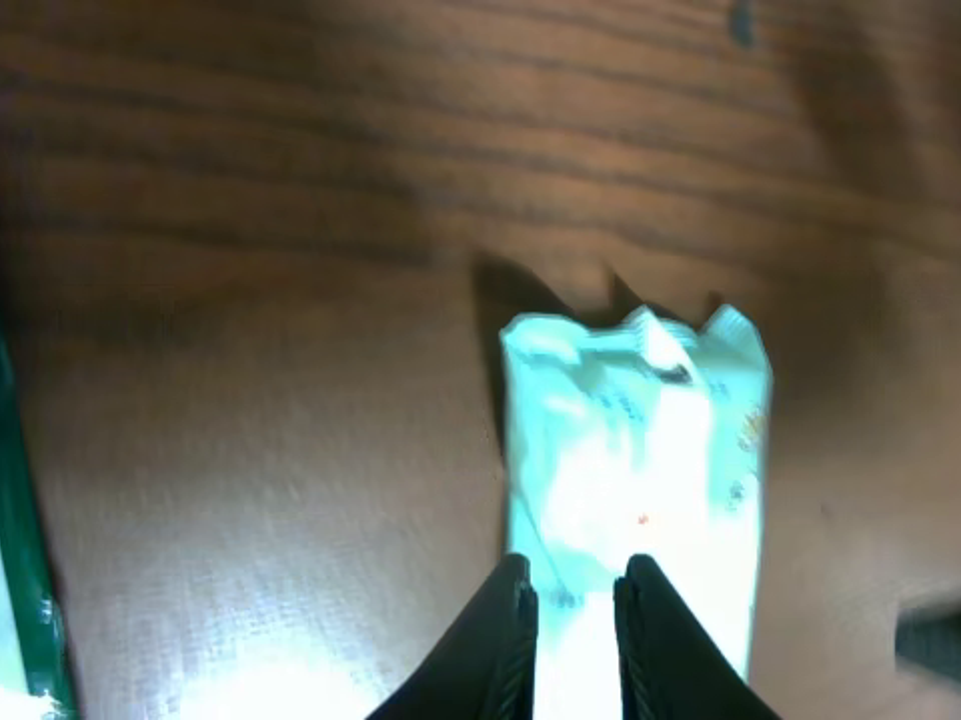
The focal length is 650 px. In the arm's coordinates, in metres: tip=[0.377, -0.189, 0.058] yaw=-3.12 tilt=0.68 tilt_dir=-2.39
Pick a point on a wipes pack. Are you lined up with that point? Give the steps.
Wipes pack: at (637, 399)
Spot straight below the gripper: (419, 496)
Error right in the picture: about 0.043 m
Error up in the picture: about 0.024 m
Picture right, in the arm's axes = (cos(yaw), sin(yaw)) = (cos(-3.12), sin(-3.12)) = (-1.000, -0.022)
Picture up, in the arm's axes = (-sin(yaw), cos(yaw)) = (0.022, -1.000)
Move = error right * picture right + error up * picture up = 0.043 * (-1.000, -0.022) + 0.024 * (0.022, -1.000) = (-0.042, -0.025) m
Goal = tip + move = (0.377, -0.189) + (-0.042, -0.025) = (0.335, -0.214) m
Distance to move = sqrt((-0.042)^2 + (-0.025)^2) = 0.049 m
Lined up (within 0.02 m)? 0.049 >= 0.02, so no
